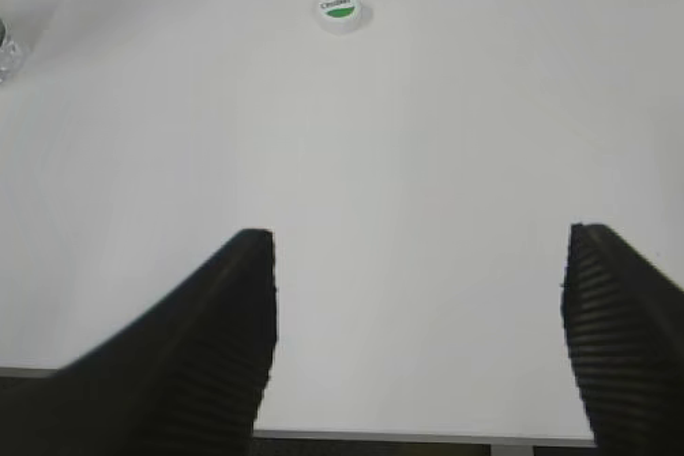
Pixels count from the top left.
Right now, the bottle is 41.9 cm from the gripper tips.
